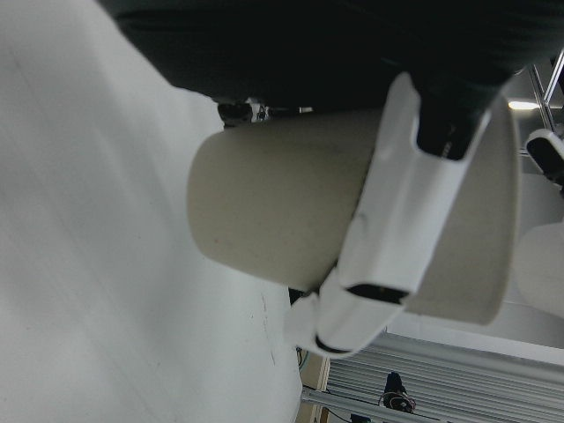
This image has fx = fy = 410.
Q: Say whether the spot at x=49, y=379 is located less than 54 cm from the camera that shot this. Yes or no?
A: Yes.
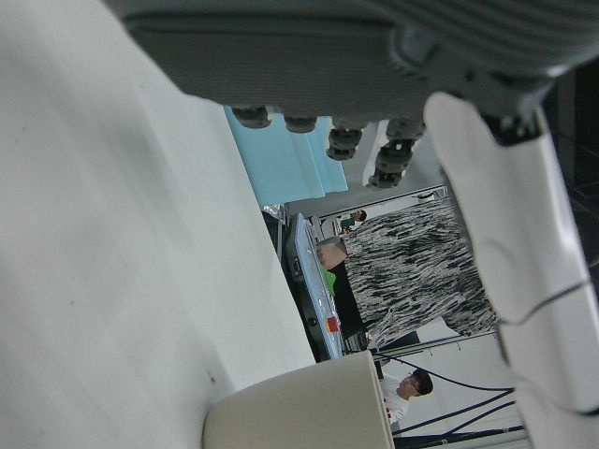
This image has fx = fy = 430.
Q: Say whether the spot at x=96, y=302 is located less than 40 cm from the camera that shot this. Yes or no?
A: Yes.
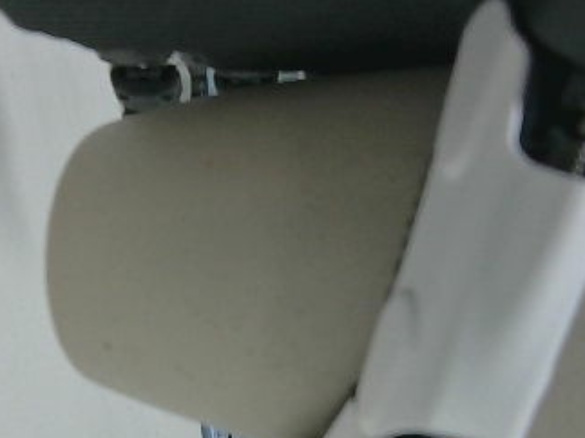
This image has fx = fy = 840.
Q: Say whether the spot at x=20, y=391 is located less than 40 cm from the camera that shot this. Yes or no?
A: Yes.
